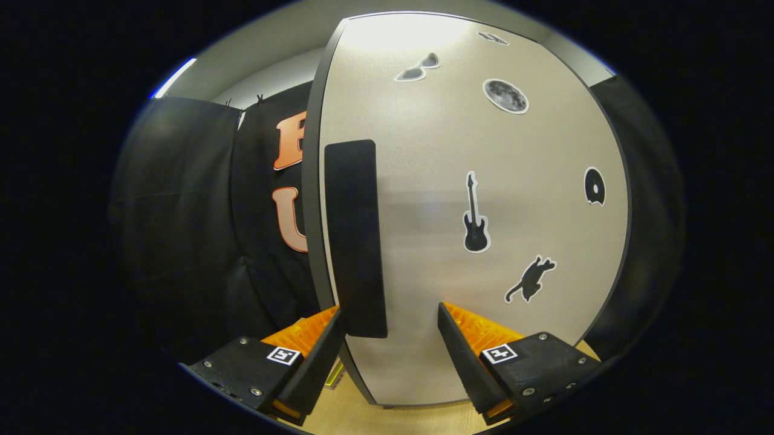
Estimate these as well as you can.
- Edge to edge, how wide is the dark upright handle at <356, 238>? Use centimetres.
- about 2.9 cm
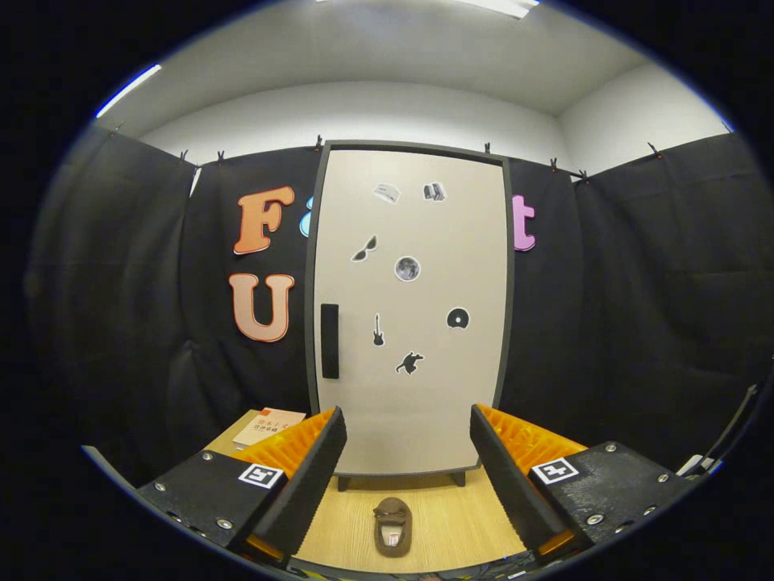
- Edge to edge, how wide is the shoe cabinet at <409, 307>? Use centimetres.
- about 36.0 cm
